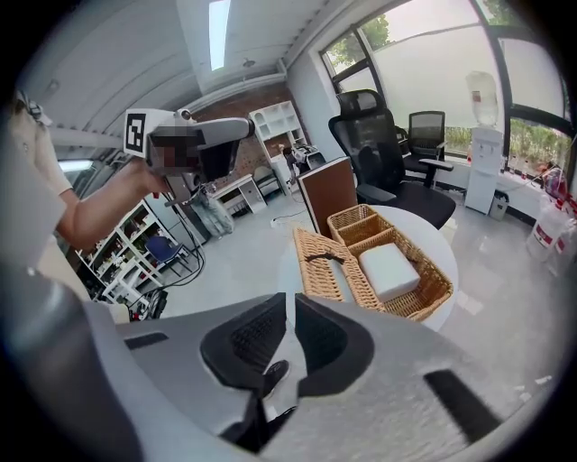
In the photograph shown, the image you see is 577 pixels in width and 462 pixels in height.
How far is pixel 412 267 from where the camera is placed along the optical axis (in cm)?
20.5

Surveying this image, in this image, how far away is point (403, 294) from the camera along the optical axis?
0.661 ft

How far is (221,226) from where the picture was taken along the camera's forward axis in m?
2.51

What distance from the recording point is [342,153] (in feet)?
8.88

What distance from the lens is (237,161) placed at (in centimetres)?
282.9

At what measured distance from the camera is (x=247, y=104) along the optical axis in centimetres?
238.5

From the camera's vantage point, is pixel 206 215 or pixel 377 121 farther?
pixel 206 215

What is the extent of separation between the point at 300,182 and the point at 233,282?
1561 mm

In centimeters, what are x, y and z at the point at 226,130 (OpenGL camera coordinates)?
(-7.5, 11.2, -13.0)

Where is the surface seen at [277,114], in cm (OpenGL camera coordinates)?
(-30.9, 249.4, -250.9)

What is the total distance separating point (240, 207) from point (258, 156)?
1.27 meters

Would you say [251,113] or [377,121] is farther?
[251,113]

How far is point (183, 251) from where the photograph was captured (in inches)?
94.10

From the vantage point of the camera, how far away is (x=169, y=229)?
2155 mm

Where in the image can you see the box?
[427,290]

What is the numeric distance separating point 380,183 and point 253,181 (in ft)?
7.94

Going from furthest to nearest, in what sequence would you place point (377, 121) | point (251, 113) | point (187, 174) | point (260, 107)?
point (260, 107)
point (251, 113)
point (377, 121)
point (187, 174)

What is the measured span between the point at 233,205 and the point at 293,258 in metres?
2.91
